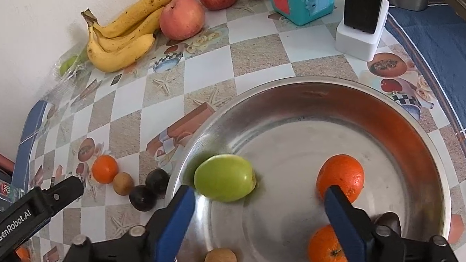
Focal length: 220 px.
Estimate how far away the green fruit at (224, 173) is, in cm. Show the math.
Physical size ≈ 3.7 cm
Edges: (224, 154), (224, 201)
Size in pixels = 201 - 154 = 47 px
Depth = focal length * physical size / size in pixels = 220 * 3.7 / 47 = 17.3 cm
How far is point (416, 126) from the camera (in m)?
0.141
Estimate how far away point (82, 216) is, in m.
0.211
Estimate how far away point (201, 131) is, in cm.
18.1
